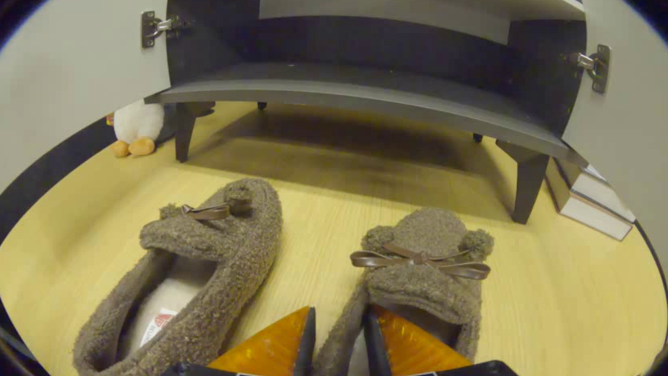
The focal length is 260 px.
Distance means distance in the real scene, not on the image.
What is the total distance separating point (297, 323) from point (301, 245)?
0.112 meters

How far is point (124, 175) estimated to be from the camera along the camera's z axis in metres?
0.315

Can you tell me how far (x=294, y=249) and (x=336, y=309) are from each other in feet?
0.243

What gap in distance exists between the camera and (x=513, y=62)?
31.2 cm

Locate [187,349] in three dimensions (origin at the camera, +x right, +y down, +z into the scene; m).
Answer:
(-0.077, 0.093, 0.092)

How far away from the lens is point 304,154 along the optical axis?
1.170 ft

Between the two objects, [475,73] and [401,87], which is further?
[475,73]

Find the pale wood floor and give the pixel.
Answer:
(332,176)

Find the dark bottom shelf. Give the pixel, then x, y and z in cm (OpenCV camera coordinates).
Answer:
(372, 96), at (3.3, -9.2, 21.3)

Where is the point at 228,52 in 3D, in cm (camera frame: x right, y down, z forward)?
(-17.9, -26.8, 36.1)

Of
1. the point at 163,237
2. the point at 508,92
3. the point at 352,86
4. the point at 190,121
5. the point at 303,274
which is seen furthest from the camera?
the point at 508,92

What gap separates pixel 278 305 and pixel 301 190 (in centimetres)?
15.4

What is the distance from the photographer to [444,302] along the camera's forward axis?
0.345 feet

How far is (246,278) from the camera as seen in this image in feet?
0.488

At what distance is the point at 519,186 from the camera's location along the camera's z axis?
24.8 centimetres

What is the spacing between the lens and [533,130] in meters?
0.197

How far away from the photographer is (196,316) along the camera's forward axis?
0.108m

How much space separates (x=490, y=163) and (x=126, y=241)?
1.737 ft

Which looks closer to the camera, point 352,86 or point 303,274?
point 303,274
